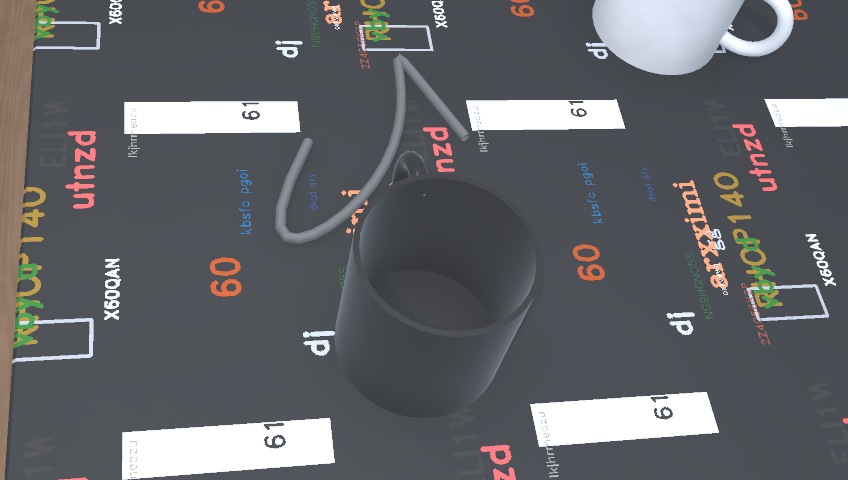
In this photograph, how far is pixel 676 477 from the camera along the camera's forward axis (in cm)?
55.9

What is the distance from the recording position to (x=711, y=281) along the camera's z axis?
632 mm

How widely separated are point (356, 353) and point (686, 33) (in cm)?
32.1

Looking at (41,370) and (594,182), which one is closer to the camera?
(41,370)

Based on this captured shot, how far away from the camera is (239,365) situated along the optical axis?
552 mm

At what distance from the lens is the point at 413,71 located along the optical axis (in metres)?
0.676

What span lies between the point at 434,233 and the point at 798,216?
0.256 metres

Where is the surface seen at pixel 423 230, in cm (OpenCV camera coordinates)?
(0.0, -0.5, 56.3)

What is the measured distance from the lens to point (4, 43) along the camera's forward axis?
176.9cm

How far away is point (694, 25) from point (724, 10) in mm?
21

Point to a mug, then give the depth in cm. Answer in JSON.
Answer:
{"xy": [436, 281], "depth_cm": 59.6}

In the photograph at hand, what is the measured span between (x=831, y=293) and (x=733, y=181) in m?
0.093

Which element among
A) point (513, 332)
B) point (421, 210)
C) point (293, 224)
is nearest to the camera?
point (513, 332)

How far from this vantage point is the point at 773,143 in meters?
0.702

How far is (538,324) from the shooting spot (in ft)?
1.955

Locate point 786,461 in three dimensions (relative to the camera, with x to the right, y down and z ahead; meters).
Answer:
(0.198, 0.121, 0.575)

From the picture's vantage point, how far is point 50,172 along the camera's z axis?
597 mm

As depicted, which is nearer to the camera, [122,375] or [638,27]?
[122,375]
